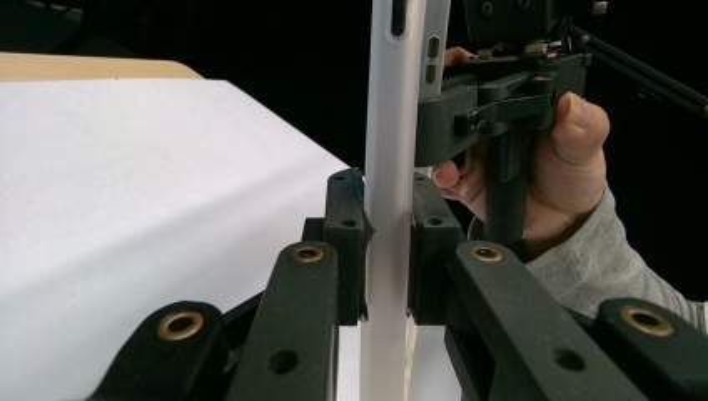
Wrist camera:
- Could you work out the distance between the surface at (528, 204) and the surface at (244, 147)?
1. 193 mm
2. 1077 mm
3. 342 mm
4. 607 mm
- 3.
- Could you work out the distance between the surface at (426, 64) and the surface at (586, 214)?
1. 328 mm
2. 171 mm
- 2.
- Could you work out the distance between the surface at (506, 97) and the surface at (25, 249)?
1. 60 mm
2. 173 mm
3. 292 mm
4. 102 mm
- 3.
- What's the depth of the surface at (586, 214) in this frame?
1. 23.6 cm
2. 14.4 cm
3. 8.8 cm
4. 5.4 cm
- 1.
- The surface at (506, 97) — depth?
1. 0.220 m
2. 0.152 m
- 2.
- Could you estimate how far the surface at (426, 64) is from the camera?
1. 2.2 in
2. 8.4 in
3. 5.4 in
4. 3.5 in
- 3.
